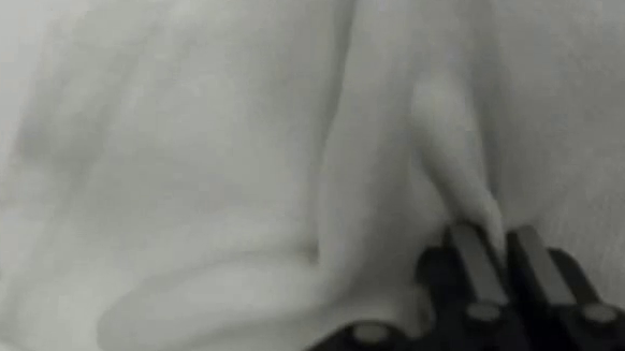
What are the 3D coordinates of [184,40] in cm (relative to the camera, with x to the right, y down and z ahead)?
(-2.8, -3.0, 17.5)

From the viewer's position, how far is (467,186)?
0.166 m

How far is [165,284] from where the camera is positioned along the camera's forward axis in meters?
0.187

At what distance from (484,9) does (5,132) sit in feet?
0.373

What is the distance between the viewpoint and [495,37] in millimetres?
160

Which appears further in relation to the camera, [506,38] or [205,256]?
[205,256]

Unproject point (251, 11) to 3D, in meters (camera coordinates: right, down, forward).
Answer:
(-0.013, -0.035, 0.171)

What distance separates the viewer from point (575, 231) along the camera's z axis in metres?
0.167

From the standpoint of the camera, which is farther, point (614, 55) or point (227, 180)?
point (227, 180)

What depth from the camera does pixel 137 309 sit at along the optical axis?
18.9 cm

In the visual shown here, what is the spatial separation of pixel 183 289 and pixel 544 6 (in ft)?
0.335

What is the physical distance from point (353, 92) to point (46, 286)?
9.2 centimetres

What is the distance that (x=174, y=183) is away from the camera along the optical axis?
0.595 ft

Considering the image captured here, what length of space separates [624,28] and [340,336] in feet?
0.291

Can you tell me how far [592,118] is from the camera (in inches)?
6.39

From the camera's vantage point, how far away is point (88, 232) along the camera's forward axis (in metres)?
0.191

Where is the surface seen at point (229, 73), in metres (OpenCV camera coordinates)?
(-0.018, -0.022, 0.174)

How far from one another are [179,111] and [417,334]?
0.239 ft

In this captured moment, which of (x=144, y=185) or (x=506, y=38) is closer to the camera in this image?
(x=506, y=38)

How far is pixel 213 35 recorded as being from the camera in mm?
173

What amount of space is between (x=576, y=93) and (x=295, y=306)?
0.251ft
